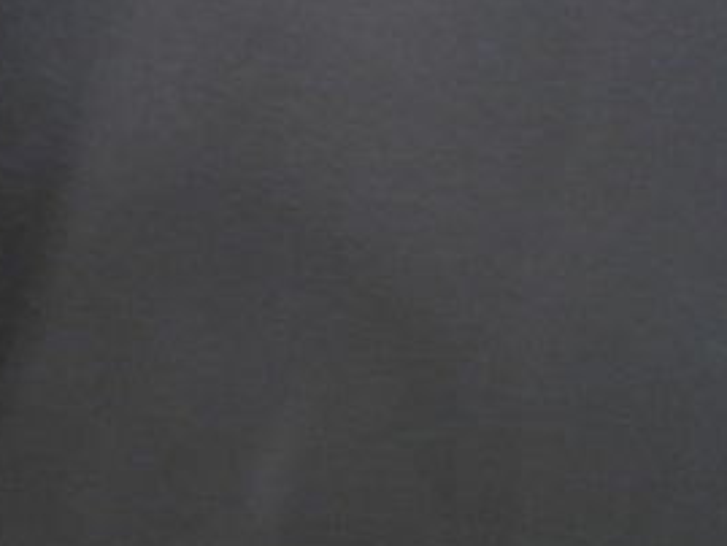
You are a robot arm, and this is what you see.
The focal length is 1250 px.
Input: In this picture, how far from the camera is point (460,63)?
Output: Approx. 17.3 centimetres.
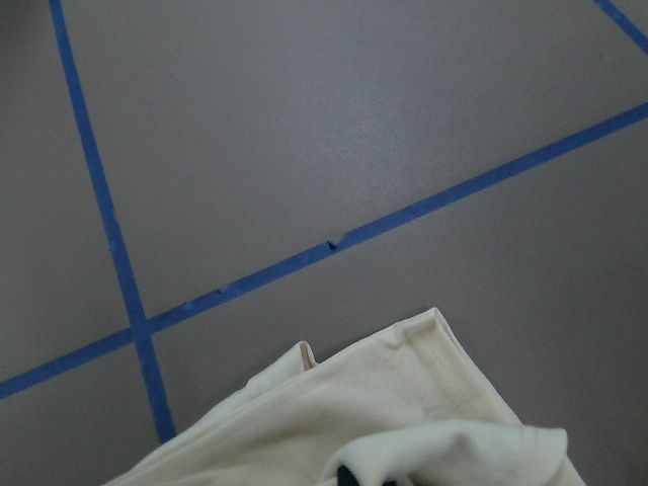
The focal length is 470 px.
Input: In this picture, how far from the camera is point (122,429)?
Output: Approx. 26.1 centimetres.
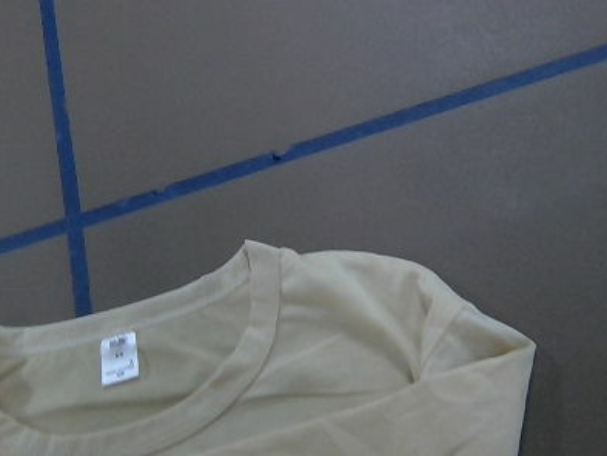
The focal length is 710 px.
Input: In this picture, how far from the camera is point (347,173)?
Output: Approx. 41.3 centimetres.
